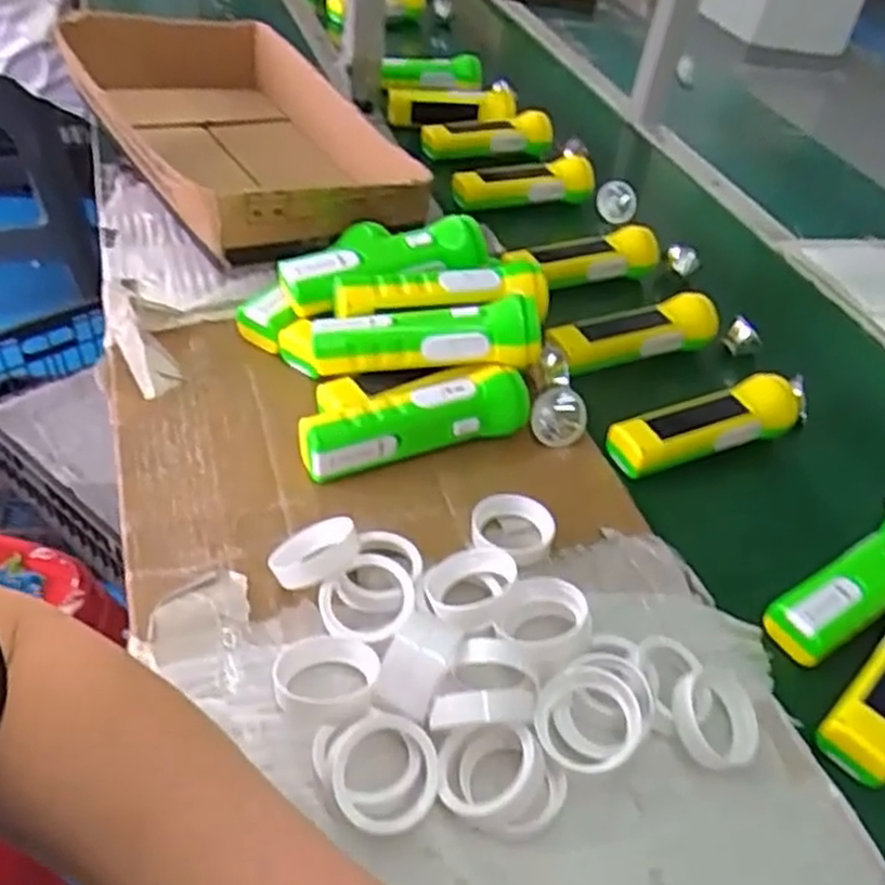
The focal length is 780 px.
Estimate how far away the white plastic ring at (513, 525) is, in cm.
51.1
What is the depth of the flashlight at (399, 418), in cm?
55.4
